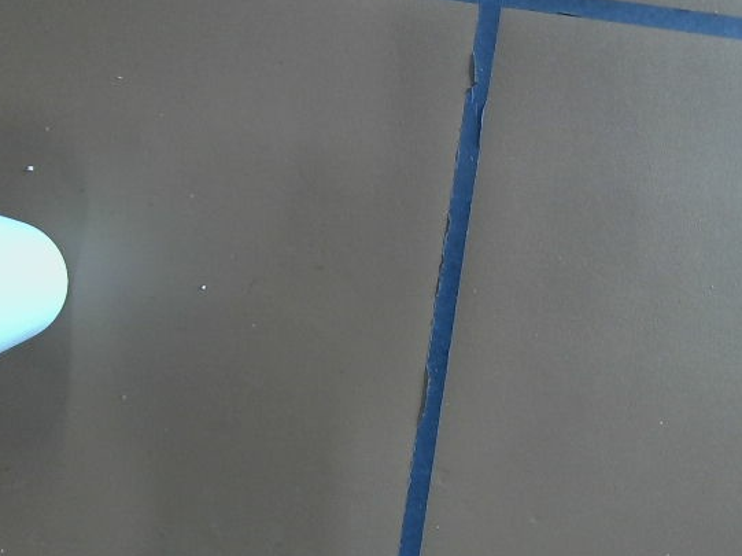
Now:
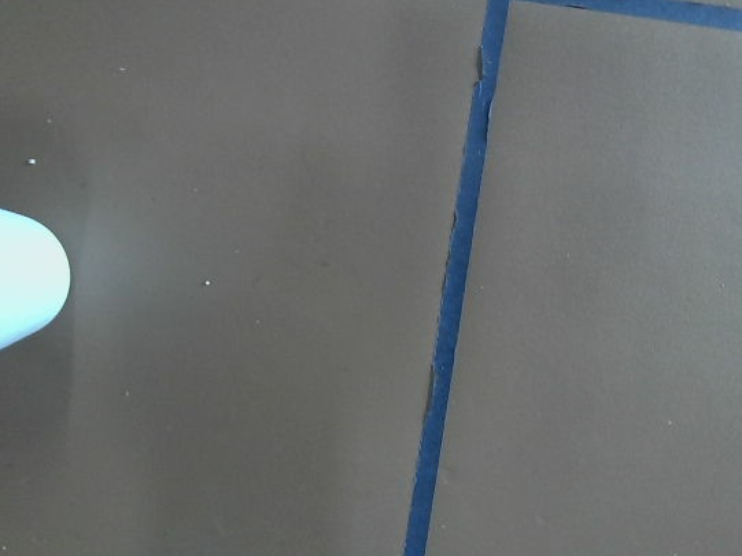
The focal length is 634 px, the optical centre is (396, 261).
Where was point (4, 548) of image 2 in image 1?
[3, 550]
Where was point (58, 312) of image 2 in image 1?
[56, 316]
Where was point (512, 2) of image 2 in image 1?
[503, 10]
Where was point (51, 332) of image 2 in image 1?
[49, 336]
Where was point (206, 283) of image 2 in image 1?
[202, 287]
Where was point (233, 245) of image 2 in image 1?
[230, 249]
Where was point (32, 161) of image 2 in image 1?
[30, 168]
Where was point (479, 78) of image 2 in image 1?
[471, 85]
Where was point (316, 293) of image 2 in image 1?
[311, 296]
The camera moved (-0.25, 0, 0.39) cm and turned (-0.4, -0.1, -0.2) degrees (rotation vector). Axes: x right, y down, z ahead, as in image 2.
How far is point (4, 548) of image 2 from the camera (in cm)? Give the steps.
Match in image 1: (3, 550)
Lens distortion: small
With the camera's turn undone = (3, 550) rotated by (0.4, 0.1, 0.2) degrees = (5, 543)
Shift in y = 543 - 548 = -5 px, too small to triangulate
Estimated depth: about 30.8 cm
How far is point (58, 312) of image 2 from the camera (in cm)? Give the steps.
Match in image 1: (56, 316)
Lens distortion: small
With the camera's turn undone = (56, 316) rotated by (0.4, 0.1, 0.2) degrees = (57, 310)
Shift in y = 310 - 312 = -2 px, too small to triangulate
Estimated depth: about 30.3 cm
